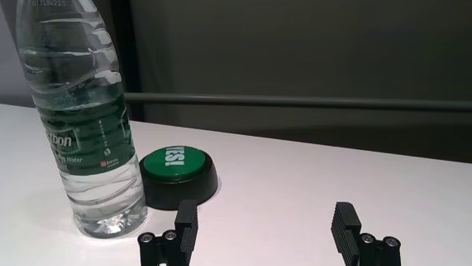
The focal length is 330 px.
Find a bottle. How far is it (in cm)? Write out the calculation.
Position in the image: (66, 50)
Edges: (40, 112), (121, 85)
Size in pixels = √((121 − 40)² + (112 − 85)²) = 85 px
True size ≈ 5.9 cm
Depth = focal length × true size / size in pixels = 330 × 5.9 / 85 = 22.9 cm
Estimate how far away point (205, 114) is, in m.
0.990
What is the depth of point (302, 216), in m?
0.313
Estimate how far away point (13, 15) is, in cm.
53.9
